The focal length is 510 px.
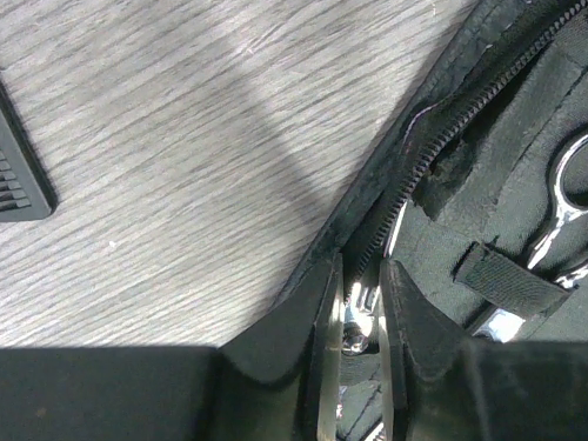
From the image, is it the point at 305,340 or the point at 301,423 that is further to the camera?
the point at 305,340

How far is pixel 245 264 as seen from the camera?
156mm

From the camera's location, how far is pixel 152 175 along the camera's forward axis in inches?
5.51

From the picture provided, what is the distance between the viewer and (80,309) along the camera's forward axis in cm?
16.2

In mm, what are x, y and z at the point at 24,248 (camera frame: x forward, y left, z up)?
(150, 73, -8)

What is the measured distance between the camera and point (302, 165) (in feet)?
0.458

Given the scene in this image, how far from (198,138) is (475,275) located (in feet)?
0.294

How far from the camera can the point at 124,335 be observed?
169 millimetres

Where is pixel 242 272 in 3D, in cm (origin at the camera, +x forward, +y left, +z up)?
(15.7, 1.5, -1.5)

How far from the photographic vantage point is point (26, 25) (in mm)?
120

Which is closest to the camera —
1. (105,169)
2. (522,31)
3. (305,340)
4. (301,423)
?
(301,423)

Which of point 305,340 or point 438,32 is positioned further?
point 438,32

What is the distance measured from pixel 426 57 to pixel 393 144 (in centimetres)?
2.4

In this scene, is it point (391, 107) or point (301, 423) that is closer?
point (301, 423)

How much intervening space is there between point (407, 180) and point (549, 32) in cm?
5.0

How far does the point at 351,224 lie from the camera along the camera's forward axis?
143mm

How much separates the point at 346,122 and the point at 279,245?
4.2cm

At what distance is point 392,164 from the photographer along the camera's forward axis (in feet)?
0.436

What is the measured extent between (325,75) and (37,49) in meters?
0.066

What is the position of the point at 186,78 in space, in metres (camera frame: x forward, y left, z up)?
(0.127, 0.026, 0.035)

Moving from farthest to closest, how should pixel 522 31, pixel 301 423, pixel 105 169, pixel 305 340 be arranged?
pixel 105 169, pixel 522 31, pixel 305 340, pixel 301 423

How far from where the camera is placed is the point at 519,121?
0.404 feet
